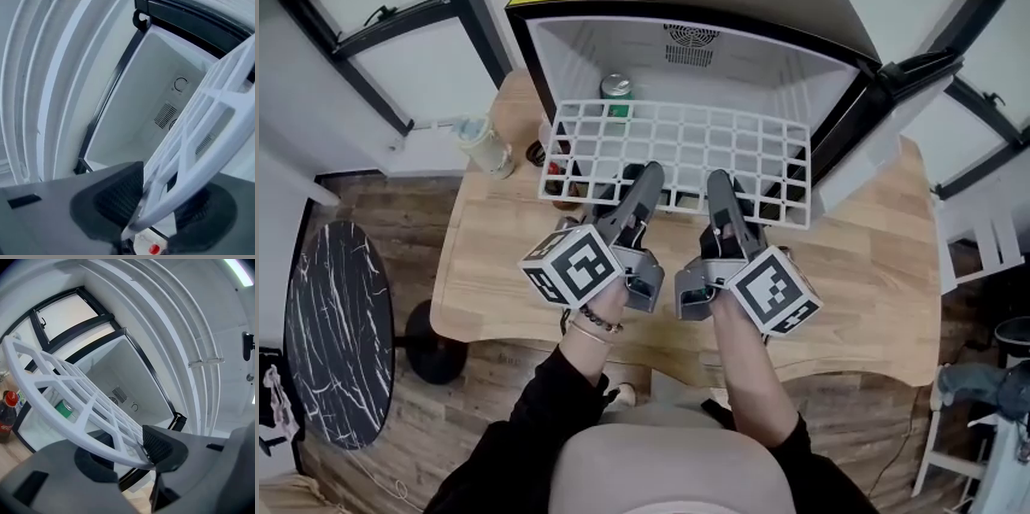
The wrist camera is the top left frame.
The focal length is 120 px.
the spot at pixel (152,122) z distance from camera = 42.3 centimeters
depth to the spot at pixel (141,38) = 17.2 centimeters
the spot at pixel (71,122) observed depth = 108.1 centimeters
